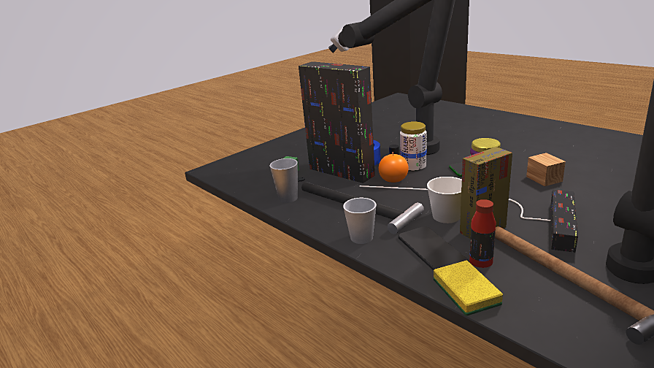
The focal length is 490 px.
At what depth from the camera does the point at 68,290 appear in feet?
6.948

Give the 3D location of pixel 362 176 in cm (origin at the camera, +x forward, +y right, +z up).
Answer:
(129.0, 9.4, 2.0)

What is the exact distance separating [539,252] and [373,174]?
520 millimetres

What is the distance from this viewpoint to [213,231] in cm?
246.9

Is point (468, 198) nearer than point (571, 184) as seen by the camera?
Yes

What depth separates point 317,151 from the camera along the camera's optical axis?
4.480 ft

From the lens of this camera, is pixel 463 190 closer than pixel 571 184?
Yes

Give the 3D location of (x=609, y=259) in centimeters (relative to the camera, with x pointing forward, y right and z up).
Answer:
(87.6, 51.0, -13.6)

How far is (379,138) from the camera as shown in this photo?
5.225 ft

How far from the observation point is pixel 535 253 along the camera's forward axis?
3.002 ft

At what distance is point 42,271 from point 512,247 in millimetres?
2160

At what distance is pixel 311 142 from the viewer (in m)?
1.366

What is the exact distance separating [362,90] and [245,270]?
47.40 inches

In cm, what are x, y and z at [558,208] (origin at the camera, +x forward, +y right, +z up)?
(102.3, 48.7, -5.2)

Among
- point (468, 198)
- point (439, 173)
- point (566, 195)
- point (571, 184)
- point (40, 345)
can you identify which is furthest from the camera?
point (40, 345)

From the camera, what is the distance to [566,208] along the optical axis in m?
1.020

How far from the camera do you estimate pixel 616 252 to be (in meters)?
0.874

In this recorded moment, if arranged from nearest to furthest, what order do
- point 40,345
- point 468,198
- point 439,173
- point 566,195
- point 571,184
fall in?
point 468,198 → point 566,195 → point 571,184 → point 439,173 → point 40,345

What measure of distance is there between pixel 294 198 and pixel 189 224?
148.2cm

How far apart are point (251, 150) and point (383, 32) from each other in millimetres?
1444

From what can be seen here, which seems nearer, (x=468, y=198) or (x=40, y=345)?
(x=468, y=198)

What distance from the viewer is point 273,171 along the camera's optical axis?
1.197m

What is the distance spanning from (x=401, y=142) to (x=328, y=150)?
0.200 m
